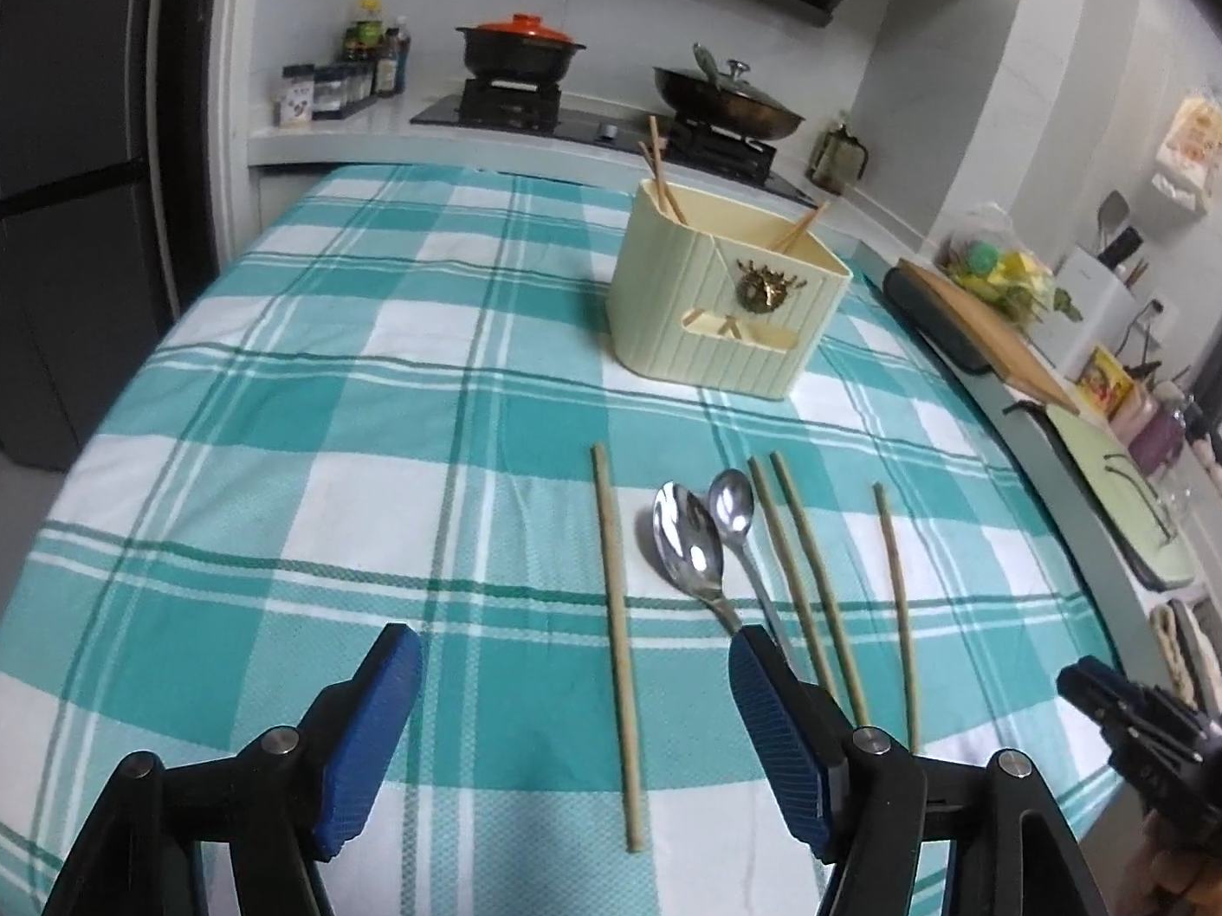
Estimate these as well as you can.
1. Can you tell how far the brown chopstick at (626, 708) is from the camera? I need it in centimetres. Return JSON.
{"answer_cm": 22.2}
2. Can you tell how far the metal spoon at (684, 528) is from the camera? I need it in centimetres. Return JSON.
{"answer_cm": 27.6}
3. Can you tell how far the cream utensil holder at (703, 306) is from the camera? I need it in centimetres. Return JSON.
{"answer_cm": 35.4}
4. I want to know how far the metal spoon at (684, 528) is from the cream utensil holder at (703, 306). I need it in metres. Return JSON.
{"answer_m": 0.174}
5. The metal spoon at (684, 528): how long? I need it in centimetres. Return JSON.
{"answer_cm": 7.3}
